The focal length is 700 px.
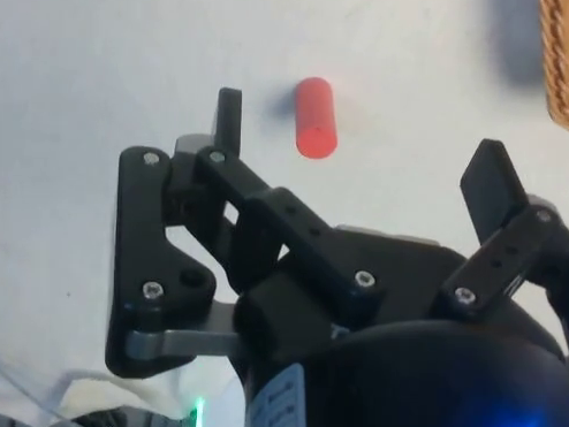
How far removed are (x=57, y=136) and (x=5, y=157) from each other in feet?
0.167

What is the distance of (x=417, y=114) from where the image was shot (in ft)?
1.782

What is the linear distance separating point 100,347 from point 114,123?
289 millimetres

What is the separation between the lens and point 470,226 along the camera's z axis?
621mm

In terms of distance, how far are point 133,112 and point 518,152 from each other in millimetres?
305

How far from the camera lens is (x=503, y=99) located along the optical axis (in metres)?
0.536

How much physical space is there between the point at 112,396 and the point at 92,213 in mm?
266

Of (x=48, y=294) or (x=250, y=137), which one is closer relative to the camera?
(x=250, y=137)

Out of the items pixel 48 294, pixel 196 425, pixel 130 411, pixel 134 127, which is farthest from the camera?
pixel 130 411

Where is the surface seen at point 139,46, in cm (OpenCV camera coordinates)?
(-10.3, -11.9, 50.0)

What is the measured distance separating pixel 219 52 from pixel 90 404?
465 millimetres

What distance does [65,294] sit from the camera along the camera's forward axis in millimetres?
676

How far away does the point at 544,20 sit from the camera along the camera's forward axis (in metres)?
0.432

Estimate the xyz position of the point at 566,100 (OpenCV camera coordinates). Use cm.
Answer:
(18.2, -7.3, 46.8)

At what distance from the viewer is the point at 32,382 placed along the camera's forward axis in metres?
0.772

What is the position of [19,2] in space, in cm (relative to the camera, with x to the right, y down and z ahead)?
(-18.1, -14.3, 47.7)

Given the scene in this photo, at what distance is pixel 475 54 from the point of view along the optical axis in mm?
510

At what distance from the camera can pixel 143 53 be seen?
1.655 feet

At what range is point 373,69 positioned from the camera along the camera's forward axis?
0.517 meters

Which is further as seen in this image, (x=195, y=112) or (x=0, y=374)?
(x=0, y=374)

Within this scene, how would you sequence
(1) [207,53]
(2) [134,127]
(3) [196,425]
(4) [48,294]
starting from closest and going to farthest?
1. (1) [207,53]
2. (2) [134,127]
3. (4) [48,294]
4. (3) [196,425]

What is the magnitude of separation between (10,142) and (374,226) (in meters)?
0.312
